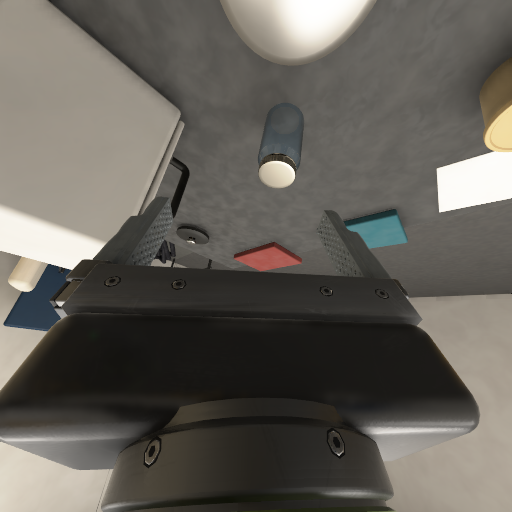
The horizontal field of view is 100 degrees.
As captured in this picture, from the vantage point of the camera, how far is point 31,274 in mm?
1756

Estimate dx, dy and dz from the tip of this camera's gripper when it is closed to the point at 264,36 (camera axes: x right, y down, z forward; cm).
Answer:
(1.6, -23.2, 9.5)

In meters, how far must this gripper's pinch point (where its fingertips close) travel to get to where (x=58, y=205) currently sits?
0.271

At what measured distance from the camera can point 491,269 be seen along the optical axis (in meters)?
2.422

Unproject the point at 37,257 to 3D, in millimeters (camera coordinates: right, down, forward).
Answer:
(-424, 3, 416)

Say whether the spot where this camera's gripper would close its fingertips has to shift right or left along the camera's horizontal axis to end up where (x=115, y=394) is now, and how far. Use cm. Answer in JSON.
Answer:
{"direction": "left", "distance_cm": 2.3}

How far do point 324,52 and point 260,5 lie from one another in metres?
0.088

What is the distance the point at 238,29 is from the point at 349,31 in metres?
0.129

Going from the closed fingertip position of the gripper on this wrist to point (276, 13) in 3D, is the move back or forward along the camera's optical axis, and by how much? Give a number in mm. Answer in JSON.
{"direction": "forward", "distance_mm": 76}

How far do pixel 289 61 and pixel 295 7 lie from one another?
0.049 m

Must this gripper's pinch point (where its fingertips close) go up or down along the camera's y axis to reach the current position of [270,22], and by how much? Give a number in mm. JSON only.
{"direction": "up", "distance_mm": 236}

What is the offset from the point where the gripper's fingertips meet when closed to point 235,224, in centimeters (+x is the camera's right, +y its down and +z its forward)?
(-7.3, -9.1, 66.0)

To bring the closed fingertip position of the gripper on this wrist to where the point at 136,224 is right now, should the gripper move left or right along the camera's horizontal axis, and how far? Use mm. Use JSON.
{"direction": "left", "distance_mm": 60}

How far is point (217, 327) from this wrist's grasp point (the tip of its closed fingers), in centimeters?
11.4

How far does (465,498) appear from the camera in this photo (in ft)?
8.524

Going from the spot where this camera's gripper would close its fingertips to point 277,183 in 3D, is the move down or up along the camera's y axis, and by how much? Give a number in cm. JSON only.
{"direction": "up", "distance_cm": 10.0}

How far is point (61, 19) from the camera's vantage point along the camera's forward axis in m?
0.313

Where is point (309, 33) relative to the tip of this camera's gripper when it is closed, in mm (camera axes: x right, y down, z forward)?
(68, -227, 86)

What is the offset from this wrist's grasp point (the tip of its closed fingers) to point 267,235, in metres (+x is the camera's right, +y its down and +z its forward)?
(0.052, -0.052, 0.701)

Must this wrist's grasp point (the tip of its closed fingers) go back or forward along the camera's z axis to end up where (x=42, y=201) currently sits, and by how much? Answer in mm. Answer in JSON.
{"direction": "forward", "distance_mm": 102}
